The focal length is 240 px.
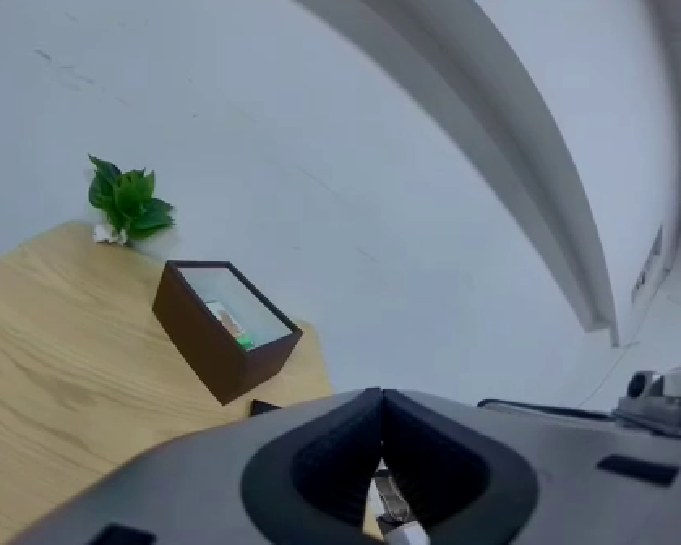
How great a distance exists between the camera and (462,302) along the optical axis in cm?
72.6

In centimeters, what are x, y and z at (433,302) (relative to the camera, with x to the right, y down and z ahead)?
(27.8, 9.2, 69.7)

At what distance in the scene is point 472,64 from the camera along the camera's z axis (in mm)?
409

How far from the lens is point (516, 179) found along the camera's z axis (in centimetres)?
59.6

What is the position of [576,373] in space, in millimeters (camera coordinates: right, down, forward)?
(1913, 868, 1382)

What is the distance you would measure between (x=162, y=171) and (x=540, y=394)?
222.2 cm

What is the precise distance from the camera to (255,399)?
0.329 metres

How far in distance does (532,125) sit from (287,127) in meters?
0.583

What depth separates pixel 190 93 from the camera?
385 mm

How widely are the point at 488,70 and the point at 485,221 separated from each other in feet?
1.323

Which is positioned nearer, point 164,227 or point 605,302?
point 164,227

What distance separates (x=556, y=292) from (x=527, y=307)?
22.1 centimetres

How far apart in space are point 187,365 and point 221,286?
16.5 centimetres

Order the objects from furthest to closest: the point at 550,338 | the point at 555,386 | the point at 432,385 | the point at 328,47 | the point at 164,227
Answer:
the point at 555,386
the point at 550,338
the point at 432,385
the point at 164,227
the point at 328,47

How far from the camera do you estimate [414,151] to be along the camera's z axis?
0.515 m

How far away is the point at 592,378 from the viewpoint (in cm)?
131.3

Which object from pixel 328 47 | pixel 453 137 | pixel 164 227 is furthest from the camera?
pixel 453 137

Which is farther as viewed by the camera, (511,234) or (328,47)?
(511,234)

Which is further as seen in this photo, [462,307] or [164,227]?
[462,307]

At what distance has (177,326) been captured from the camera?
335mm

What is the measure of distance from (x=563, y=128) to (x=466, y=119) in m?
0.243

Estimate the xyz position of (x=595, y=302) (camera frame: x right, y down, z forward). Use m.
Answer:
(1.531, 0.191, 1.006)

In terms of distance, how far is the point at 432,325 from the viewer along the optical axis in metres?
0.730
